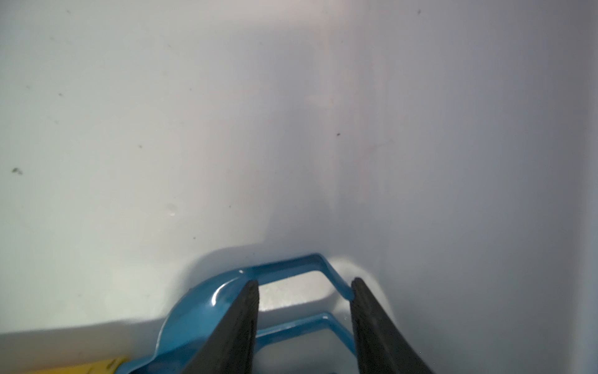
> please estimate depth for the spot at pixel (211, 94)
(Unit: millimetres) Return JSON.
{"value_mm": 91}
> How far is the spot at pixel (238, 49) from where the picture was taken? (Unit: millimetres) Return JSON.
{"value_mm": 90}
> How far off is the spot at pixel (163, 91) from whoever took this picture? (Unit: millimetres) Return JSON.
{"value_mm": 88}
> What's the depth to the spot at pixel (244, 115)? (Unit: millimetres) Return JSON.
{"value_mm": 93}
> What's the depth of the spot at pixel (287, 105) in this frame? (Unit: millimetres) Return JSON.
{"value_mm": 94}
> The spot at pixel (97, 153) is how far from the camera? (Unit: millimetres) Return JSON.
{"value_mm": 88}
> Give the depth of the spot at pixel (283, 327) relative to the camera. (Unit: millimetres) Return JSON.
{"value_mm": 105}
